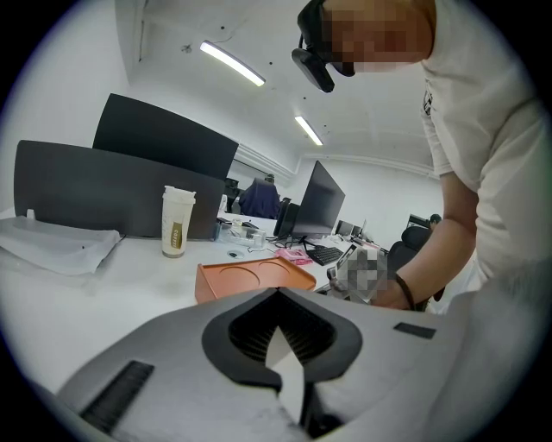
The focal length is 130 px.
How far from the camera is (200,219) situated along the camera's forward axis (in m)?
0.457

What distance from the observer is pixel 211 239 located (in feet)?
1.711

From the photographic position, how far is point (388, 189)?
2.809 meters

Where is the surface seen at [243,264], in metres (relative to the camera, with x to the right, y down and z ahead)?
(-0.083, 0.109, 0.302)

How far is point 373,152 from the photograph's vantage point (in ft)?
10.032

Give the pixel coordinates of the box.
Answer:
(251, 280)

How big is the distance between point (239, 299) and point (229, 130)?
12.611 ft

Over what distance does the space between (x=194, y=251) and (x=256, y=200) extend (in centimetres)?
112.5

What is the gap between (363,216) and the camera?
319.1cm

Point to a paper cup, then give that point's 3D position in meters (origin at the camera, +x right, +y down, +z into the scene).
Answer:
[177, 222], at (-0.275, 0.006, 0.304)

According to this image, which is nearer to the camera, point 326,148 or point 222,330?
point 222,330

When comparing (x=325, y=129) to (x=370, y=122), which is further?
(x=325, y=129)

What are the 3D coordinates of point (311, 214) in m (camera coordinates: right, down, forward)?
(0.185, -0.031, 0.689)

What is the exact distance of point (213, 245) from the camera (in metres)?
0.498

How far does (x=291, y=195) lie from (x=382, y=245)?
3.322m

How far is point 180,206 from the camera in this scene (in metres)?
0.300

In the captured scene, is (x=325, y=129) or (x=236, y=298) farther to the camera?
(x=325, y=129)

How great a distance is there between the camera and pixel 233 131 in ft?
9.579

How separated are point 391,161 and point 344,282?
13.265 feet
